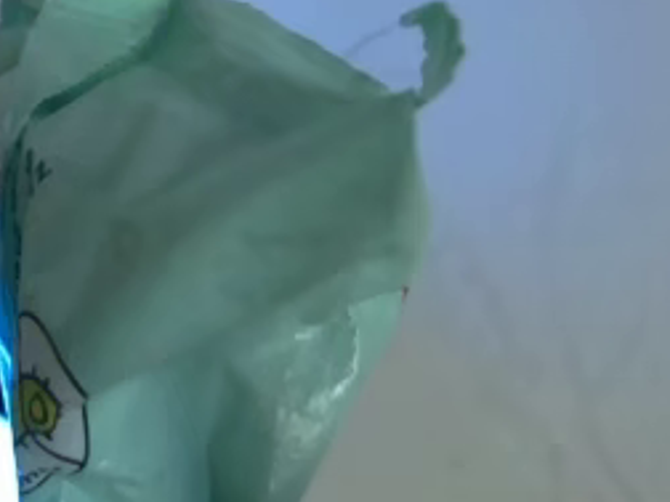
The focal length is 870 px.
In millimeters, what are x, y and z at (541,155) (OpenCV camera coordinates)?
(45, -22, 207)

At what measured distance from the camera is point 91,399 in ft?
0.22

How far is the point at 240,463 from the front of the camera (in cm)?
7.2

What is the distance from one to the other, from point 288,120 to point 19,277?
0.03 m

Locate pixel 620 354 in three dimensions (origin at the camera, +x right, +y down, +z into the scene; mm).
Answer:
(81, 30, 274)

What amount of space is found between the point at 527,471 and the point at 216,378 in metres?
0.27

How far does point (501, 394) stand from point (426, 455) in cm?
3.7

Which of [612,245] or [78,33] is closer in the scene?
[78,33]

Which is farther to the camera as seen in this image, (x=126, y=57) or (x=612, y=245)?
(x=612, y=245)

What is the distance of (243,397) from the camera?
0.236 feet

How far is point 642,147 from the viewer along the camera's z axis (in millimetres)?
212

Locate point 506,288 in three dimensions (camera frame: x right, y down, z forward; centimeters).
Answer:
(4.3, 1.0, 24.1)

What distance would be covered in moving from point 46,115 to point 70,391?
0.03 m

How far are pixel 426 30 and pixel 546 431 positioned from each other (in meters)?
0.17

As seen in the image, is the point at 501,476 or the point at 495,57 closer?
the point at 495,57

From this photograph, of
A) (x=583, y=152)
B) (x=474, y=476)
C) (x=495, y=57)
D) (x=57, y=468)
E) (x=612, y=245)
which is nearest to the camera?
(x=57, y=468)

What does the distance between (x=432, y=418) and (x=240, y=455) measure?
21.6cm

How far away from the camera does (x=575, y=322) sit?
0.26 metres

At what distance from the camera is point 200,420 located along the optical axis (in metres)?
0.07

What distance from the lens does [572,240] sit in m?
0.23

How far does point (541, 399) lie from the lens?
0.933 feet

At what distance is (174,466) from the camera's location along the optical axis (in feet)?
0.23

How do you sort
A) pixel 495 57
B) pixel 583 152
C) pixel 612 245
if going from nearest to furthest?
pixel 495 57, pixel 583 152, pixel 612 245
